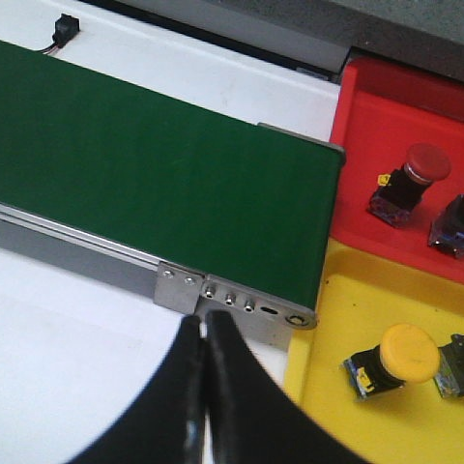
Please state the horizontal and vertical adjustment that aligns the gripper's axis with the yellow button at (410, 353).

4.9 inches right; 4.3 inches down

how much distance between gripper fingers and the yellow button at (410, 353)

8.9 inches

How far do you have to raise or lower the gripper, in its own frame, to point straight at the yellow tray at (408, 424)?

7.5 inches down

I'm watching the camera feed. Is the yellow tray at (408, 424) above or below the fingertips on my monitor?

below

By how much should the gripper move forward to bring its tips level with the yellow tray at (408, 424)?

7.0 inches

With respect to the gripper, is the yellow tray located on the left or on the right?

right

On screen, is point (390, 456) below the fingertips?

yes

